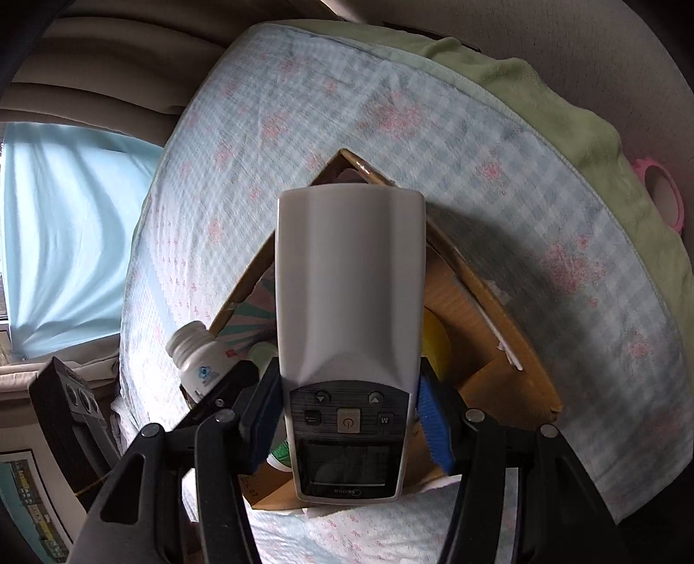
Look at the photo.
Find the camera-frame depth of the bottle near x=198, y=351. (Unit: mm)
152 millimetres
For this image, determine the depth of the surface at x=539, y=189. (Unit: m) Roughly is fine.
0.15 metres
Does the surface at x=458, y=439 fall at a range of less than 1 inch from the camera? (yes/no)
No
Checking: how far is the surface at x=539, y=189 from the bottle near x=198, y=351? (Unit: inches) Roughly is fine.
11 inches
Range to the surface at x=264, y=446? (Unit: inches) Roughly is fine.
3 inches
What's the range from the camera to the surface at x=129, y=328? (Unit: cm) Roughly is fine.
68 centimetres
